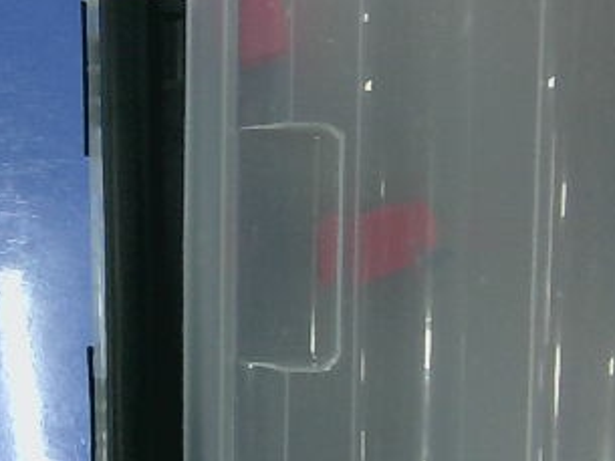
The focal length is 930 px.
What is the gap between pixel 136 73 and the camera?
1.015 feet

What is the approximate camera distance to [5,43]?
0.469 m

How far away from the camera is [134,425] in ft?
1.028

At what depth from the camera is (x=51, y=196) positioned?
476 mm

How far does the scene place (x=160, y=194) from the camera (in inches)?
12.40

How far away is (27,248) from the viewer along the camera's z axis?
47.6cm

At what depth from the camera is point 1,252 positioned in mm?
475

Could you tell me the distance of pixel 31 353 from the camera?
18.88 inches
